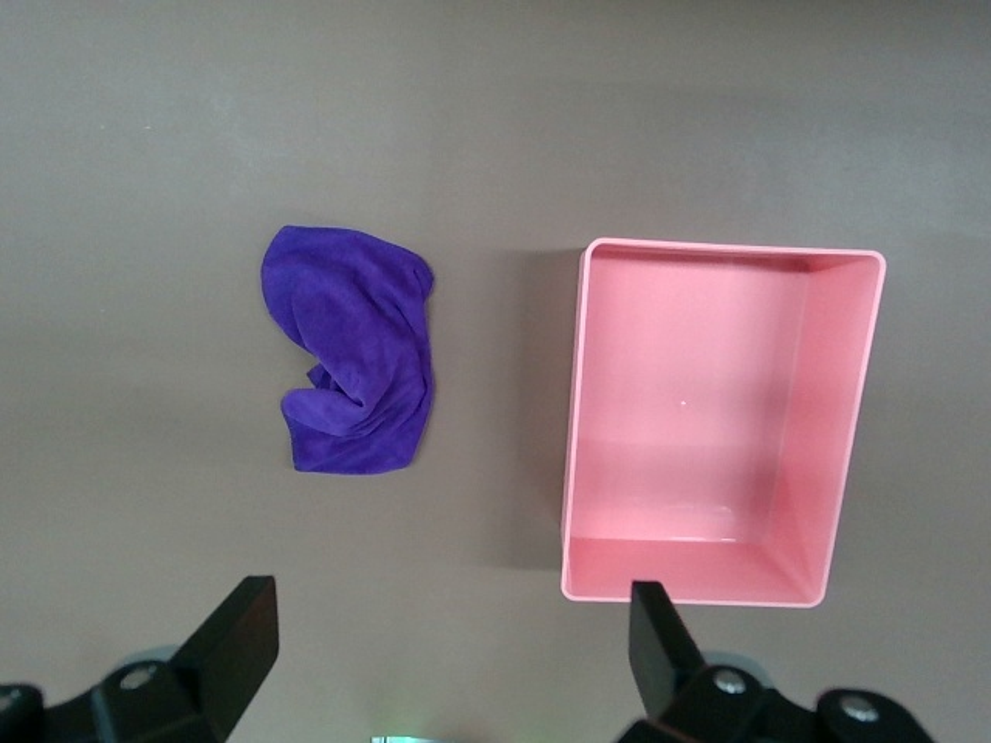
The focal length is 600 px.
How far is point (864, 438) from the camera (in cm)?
60.9
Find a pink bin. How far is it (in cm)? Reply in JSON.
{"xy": [720, 355], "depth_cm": 58.6}
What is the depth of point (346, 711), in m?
0.691
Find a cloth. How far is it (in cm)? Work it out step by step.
Location: (346, 293)
Opposite edges: (346, 229), (346, 472)
Span in pixels = 472 - 229 = 243 px
Real span ≈ 24.2 cm
Depth = focal length × real span / span in pixels = 600 × 24.2 / 243 = 59.8 cm
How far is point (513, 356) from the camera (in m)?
0.593
